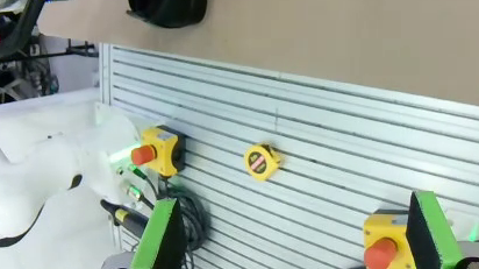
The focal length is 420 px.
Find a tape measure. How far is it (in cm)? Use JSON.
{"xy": [262, 160], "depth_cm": 70.2}
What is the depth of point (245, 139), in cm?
74.2
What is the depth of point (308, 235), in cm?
70.1
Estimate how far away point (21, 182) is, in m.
0.642
